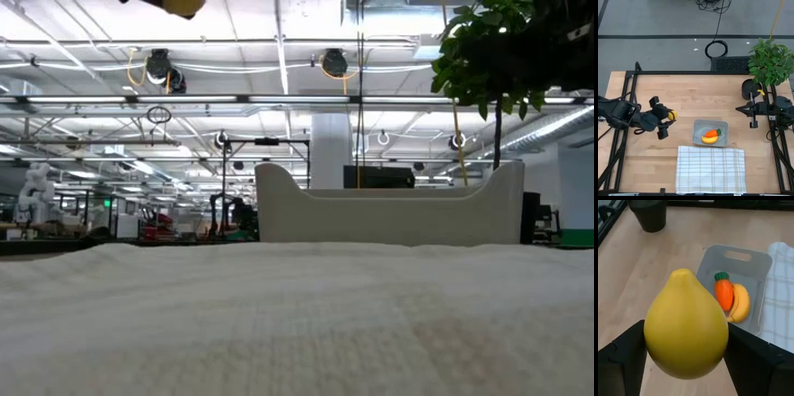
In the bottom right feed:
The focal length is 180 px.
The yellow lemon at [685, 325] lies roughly 0.038 metres from the fingertips.
